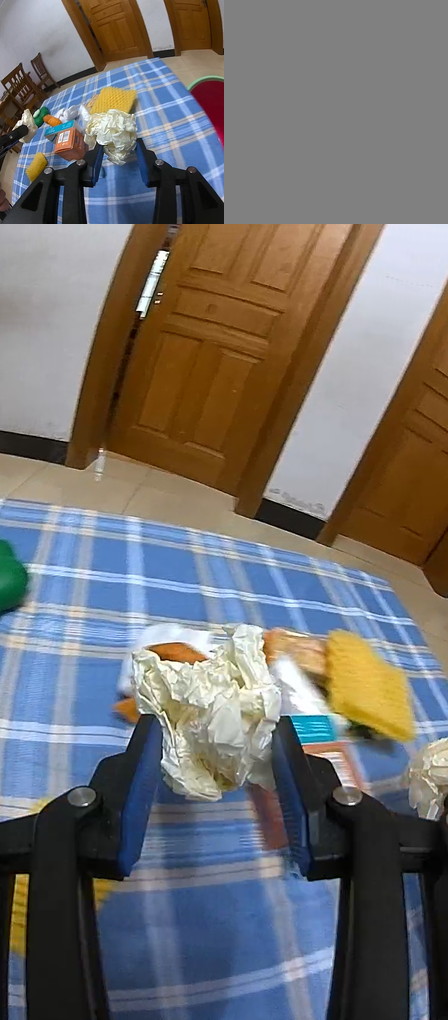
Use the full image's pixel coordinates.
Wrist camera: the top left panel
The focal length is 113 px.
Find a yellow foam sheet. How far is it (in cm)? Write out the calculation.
Location: (113, 100)
Edge pixels: (95, 100), (134, 99)
Size in pixels = sqrt((134 - 95)^2 + (100 - 99)^2) = 39 px
Actual size ≈ 8.2 cm
Depth = focal length * actual size / size in pixels = 113 * 8.2 / 39 = 23.8 cm
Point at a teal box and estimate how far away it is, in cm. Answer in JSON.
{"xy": [60, 130], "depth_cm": 19.9}
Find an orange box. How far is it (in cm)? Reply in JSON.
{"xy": [69, 145], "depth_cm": 16.3}
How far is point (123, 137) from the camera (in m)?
0.10
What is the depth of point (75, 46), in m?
1.55
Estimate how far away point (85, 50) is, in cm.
160.5
